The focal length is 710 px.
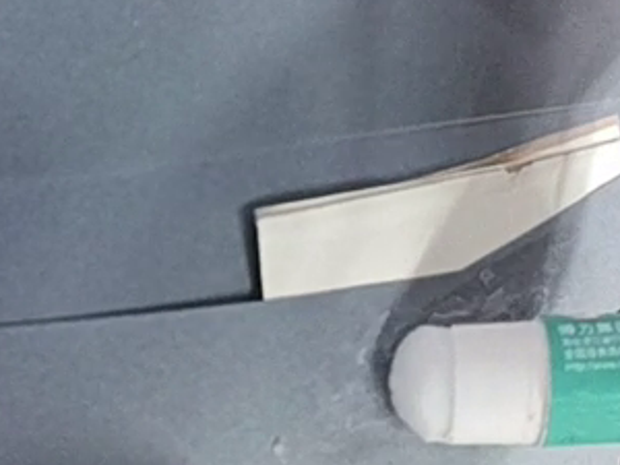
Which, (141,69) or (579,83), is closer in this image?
(141,69)

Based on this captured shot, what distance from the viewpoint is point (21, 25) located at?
84mm

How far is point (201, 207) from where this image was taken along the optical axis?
101 mm

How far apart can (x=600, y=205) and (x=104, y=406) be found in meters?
0.133

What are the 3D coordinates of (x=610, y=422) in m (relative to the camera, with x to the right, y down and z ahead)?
(0.050, 0.031, 0.107)

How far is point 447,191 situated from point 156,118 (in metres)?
0.060

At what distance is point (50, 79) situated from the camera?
0.285 feet

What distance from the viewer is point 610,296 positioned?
175 millimetres

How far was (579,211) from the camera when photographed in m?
0.165

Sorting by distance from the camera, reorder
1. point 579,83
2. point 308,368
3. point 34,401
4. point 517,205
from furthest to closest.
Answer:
point 579,83, point 517,205, point 308,368, point 34,401

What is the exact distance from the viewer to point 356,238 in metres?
0.118

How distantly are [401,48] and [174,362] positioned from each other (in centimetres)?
7.0

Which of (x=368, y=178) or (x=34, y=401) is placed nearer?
(x=34, y=401)

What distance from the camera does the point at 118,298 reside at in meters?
0.093

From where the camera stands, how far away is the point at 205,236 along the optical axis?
0.332 ft

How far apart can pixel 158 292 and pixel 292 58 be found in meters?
0.043

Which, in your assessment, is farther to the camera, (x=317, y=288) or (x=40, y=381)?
(x=317, y=288)

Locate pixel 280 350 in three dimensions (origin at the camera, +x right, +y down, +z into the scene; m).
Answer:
(-0.004, 0.018, 0.109)

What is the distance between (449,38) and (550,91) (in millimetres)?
37

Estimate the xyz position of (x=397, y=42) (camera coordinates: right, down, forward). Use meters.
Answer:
(0.017, -0.034, 0.127)

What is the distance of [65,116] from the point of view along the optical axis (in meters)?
0.088

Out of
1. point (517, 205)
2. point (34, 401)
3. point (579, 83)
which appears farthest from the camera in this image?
point (579, 83)
